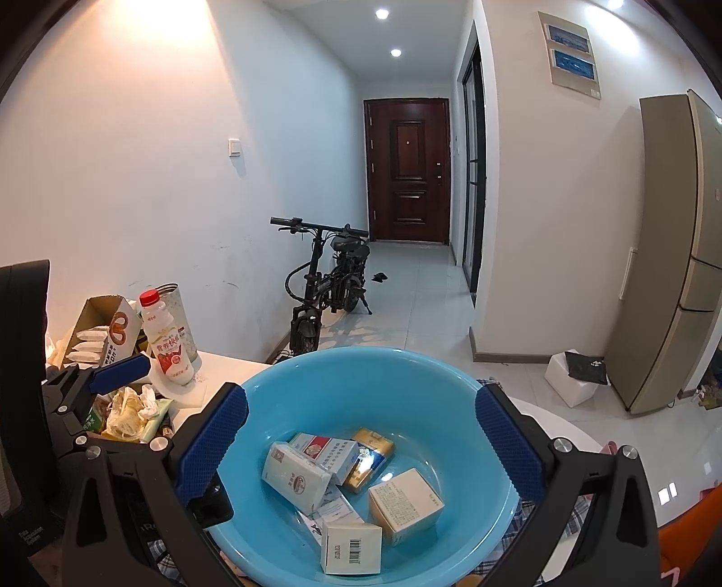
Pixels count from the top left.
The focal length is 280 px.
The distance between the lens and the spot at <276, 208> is 156.2 centimeters.
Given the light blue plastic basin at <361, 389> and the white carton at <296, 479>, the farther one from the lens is the light blue plastic basin.
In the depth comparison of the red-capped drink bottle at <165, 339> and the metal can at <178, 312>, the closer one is the red-capped drink bottle.
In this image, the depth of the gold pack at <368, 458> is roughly 30.2 centimeters.
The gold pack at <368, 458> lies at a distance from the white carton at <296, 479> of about 9.9 centimeters.
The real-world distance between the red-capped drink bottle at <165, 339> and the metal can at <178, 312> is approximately 8.6 centimeters.
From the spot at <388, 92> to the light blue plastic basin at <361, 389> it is 404.2 centimeters.
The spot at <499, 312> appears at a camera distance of 140.2 centimeters.
